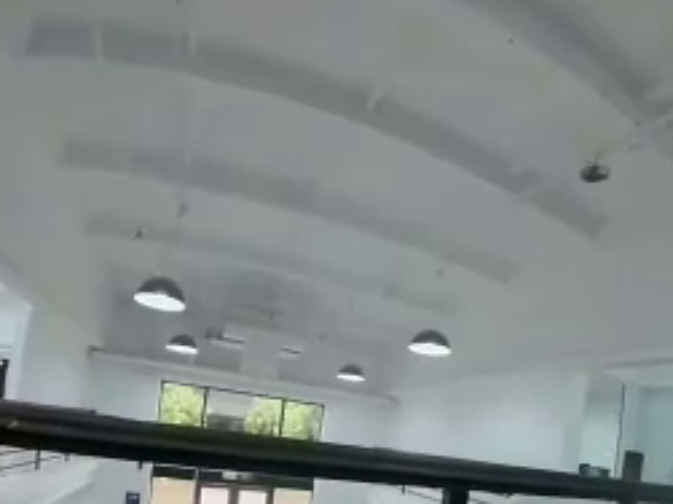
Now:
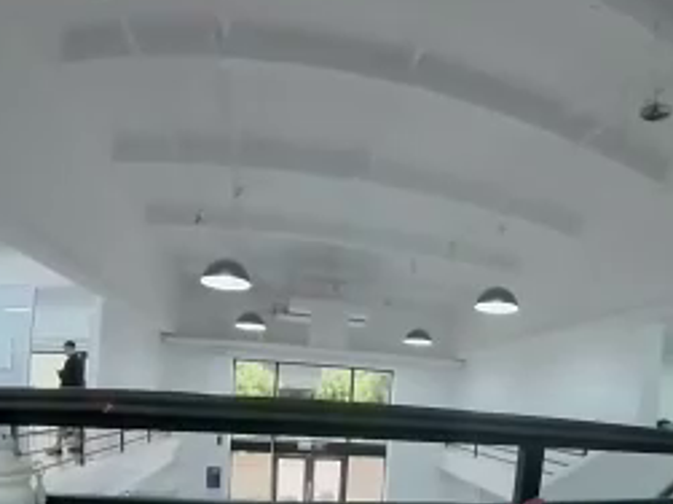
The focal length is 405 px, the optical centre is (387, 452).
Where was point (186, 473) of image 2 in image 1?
[103, 496]
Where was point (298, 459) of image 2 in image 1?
[223, 489]
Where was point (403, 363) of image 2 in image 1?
[334, 397]
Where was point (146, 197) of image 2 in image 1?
[89, 205]
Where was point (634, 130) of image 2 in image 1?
[572, 188]
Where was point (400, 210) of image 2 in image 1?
[343, 247]
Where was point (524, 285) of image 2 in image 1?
[457, 329]
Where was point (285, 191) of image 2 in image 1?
[231, 216]
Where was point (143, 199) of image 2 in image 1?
[86, 208]
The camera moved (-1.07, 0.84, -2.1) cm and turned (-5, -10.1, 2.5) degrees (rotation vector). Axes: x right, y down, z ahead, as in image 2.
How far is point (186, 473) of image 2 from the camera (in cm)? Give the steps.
Same point in image 1: (103, 496)
Lens distortion: too large to triangulate
Estimated depth: about 710.1 cm
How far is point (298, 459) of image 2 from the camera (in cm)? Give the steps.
Same point in image 1: (223, 489)
Lens distortion: small
Corrected for the turn = (223, 489) rotated by (5, 10.1, -2.5) degrees = (303, 458)
Shift in x = 303 - 298 = 5 px, too small to triangulate
Estimated depth: about 767.1 cm
